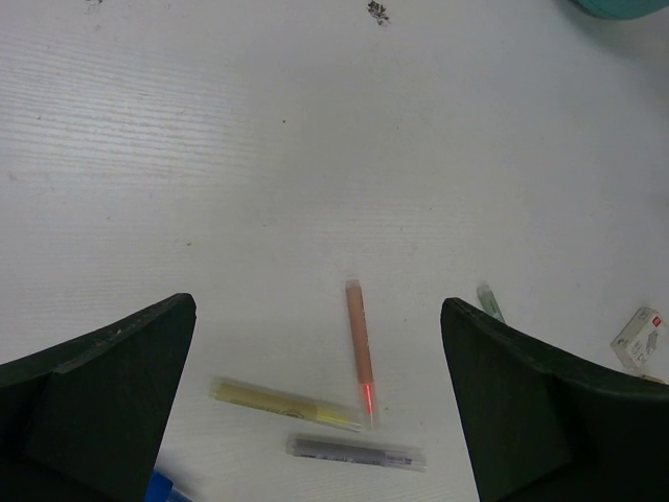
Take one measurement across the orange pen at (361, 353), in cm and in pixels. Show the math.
Physical span ≈ 12.1 cm
Edges: (352, 280), (372, 427)
Span in pixels = sqrt((372 - 352)^2 + (427 - 280)^2) = 148 px
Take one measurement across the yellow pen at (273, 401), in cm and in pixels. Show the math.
Physical span ≈ 12.1 cm
Edges: (211, 387), (361, 421)
Span in pixels = sqrt((361 - 211)^2 + (421 - 387)^2) = 154 px
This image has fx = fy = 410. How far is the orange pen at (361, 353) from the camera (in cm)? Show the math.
Depth = focal length * physical span / span in pixels = 410 * 12.1 / 148 = 33.5 cm
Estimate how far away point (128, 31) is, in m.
0.27
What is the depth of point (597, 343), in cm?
39.4
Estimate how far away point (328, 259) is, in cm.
31.2
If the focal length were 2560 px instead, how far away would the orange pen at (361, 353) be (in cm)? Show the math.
Depth = focal length * physical span / span in pixels = 2560 * 12.1 / 148 = 209.3 cm
